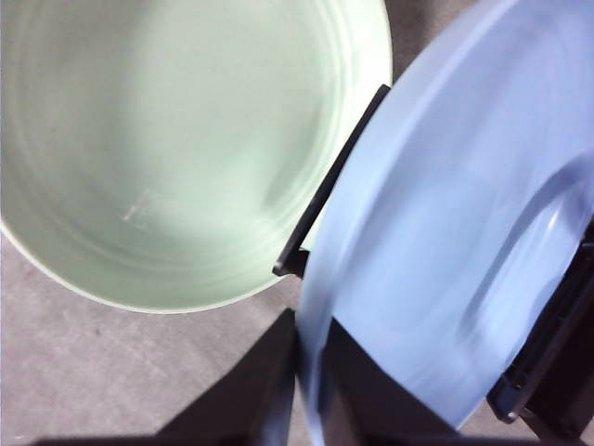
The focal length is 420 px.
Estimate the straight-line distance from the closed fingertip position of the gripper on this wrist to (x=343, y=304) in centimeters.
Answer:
2.0

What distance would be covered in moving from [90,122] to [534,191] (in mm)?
189

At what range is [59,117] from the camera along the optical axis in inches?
6.75

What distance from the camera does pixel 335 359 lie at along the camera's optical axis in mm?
89

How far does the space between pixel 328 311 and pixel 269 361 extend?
0.057 feet

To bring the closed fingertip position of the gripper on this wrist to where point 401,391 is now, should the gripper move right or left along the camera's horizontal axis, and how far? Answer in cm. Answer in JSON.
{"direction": "right", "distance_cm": 1.7}

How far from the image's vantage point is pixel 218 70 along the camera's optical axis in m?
0.205

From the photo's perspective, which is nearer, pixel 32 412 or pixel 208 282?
pixel 208 282

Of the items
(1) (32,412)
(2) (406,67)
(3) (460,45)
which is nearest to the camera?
(3) (460,45)

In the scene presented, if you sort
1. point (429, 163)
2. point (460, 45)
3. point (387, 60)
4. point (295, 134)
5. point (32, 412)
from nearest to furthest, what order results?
point (460, 45) → point (429, 163) → point (387, 60) → point (295, 134) → point (32, 412)

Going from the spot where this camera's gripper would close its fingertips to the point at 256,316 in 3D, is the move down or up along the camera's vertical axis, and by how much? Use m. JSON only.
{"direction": "down", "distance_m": 0.033}

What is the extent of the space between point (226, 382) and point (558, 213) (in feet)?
0.575

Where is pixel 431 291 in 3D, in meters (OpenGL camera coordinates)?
(0.051, -0.028, -0.168)

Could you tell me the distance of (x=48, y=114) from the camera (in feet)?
0.550

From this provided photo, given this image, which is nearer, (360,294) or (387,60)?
(360,294)

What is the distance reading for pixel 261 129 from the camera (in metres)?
0.229

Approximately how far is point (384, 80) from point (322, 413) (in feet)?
0.556

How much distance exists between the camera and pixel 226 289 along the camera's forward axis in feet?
0.763

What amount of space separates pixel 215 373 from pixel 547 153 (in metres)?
0.232

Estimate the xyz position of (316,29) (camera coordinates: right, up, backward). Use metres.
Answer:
(0.006, 0.099, -0.216)

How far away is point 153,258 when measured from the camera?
21.1 centimetres

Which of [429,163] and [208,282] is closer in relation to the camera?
[429,163]

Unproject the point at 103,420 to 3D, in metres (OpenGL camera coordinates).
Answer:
(-0.139, -0.138, -0.291)

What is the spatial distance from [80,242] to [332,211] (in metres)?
0.135

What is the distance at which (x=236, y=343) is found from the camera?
10.99 inches

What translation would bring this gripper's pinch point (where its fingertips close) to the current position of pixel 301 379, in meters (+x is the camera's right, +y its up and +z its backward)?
(-0.002, -0.011, 0.015)

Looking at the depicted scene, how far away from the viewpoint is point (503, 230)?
176 mm
